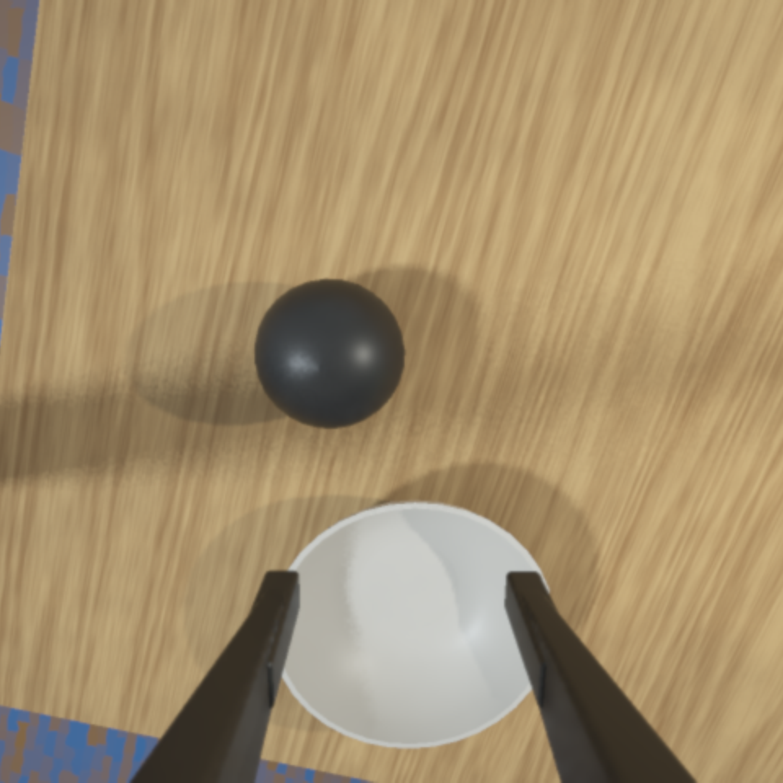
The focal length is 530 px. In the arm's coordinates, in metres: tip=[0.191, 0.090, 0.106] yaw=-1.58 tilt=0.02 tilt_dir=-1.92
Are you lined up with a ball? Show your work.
Ball: pixel (328, 353)
Where the gripper would land: (390, 415)
Error right in the image ≈ -0.027 m
Error up in the image ≈ 0.048 m
Image right, in the arm's axes = (cos(yaw), sin(yaw)) = (cos(-1.58), sin(-1.58)) = (-0.009, -1.000)
Image up, in the arm's axes = (-sin(yaw), cos(yaw)) = (1.000, -0.009)
Move = error right × image right + error up × image up = -0.027 × (-0.009, -1.000) + 0.048 × (1.000, -0.009) = (0.048, 0.027) m
Goal = tip + move = (0.191, 0.090) + (0.048, 0.027) = (0.239, 0.117) m
Distance to move = √(0.048² + 0.027²) = 0.055 m
Lined up (within 0.02 m)? 0.055 ≥ 0.02, so no
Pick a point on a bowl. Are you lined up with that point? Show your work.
Bowl: pixel (408, 625)
Where the gripper would land: (390, 415)
Error right in the image ≈ 0.012 m
Error up in the image ≈ -0.135 m
Image right, in the arm's axes = (cos(yaw), sin(yaw)) = (cos(-1.58), sin(-1.58)) = (-0.009, -1.000)
Image up, in the arm's axes = (-sin(yaw), cos(yaw)) = (1.000, -0.009)
Move = error right × image right + error up × image up = 0.012 × (-0.009, -1.000) + (-0.135) × (1.000, -0.009) = (-0.135, -0.011) m
Goal = tip + move = (0.191, 0.090) + (-0.135, -0.011) = (0.056, 0.079) m
Distance to move = √((-0.135)² + (-0.011)²) = 0.135 m
Lined up (within 0.02 m)? 0.135 ≥ 0.02, so no
